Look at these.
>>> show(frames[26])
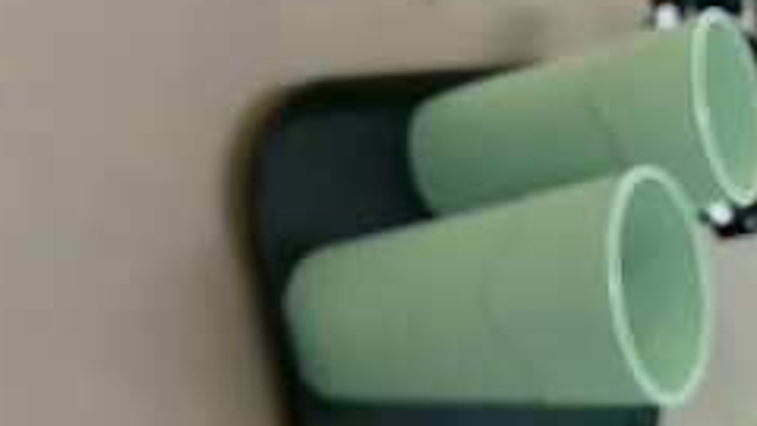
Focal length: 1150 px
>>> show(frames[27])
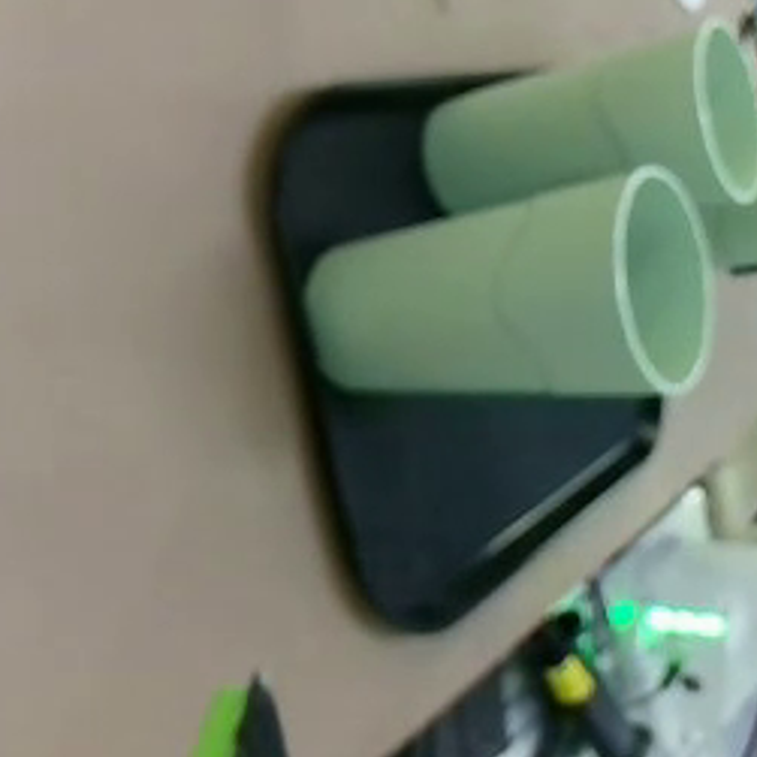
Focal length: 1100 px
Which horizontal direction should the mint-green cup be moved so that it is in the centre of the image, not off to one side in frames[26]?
left
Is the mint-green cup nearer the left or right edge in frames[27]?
right
